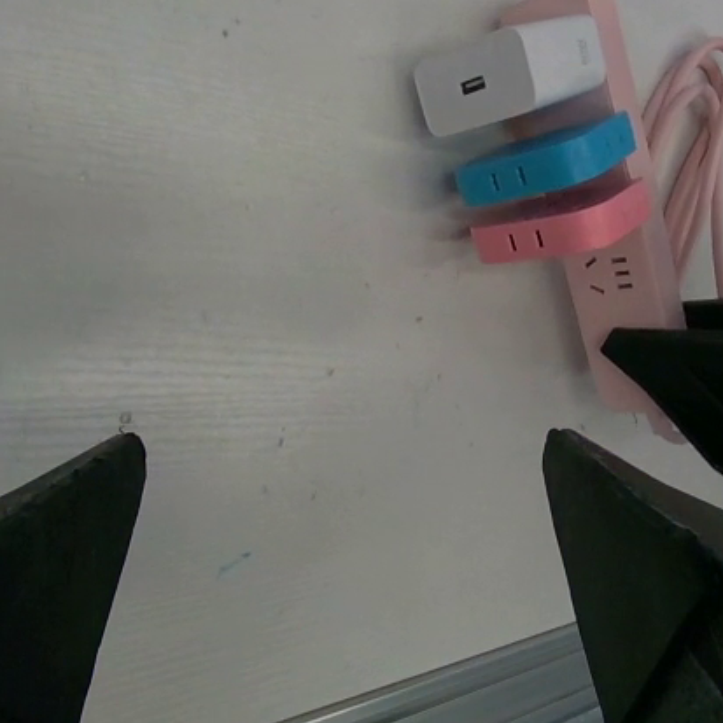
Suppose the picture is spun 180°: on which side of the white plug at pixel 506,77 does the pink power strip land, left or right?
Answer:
Left.
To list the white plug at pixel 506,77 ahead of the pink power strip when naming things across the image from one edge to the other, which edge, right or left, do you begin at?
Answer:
Left.
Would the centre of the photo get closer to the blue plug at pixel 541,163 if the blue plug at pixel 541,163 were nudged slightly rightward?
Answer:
No.
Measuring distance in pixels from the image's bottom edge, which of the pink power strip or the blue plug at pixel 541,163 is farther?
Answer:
The blue plug.
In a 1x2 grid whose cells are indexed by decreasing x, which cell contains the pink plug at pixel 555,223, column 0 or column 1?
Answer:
Column 0.
